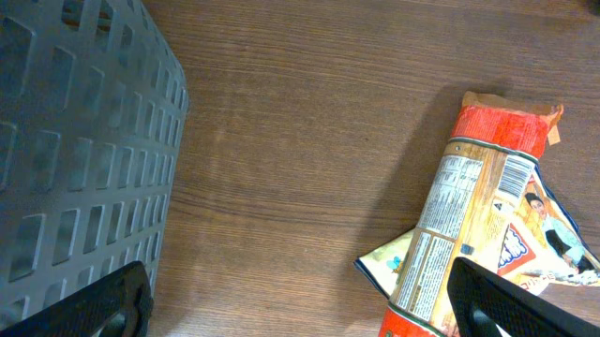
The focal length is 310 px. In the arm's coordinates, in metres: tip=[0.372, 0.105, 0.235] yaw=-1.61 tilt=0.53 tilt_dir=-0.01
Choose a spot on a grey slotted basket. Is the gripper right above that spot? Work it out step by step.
Grey slotted basket: pixel (95, 99)
Going straight down, the gripper lands at: (303, 215)
Offset right in the image ≈ -0.123 m
Offset up in the image ≈ 0.079 m
Image right, in the arm's axes = (cos(yaw), sin(yaw)) = (cos(-1.61), sin(-1.61)) = (-0.039, -0.999)
Image up, in the arm's axes = (-sin(yaw), cos(yaw)) = (0.999, -0.039)
Move = offset right * image right + offset up * image up = -0.123 * (-0.039, -0.999) + 0.079 * (0.999, -0.039) = (0.084, 0.120) m
New position = tip + move = (0.372, 0.105) + (0.084, 0.120) = (0.456, 0.225) m
Distance to move = sqrt(0.084^2 + 0.120^2) = 0.146 m
Lined up (within 0.02 m)? 0.146 >= 0.02, so no
